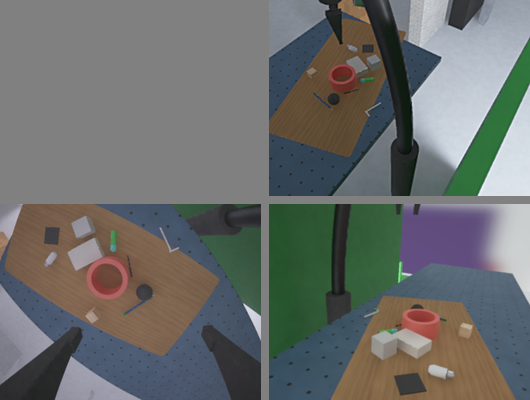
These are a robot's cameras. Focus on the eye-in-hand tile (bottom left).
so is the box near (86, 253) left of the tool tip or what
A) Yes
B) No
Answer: A)
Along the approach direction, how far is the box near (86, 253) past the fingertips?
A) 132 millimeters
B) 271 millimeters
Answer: B)
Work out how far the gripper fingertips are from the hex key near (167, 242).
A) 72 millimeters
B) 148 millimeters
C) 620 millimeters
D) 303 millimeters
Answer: D)
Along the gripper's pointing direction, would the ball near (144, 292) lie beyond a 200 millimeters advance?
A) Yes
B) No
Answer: A)
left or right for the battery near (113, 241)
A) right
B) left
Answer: B)
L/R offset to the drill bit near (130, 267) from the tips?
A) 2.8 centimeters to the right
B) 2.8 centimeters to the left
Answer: B)
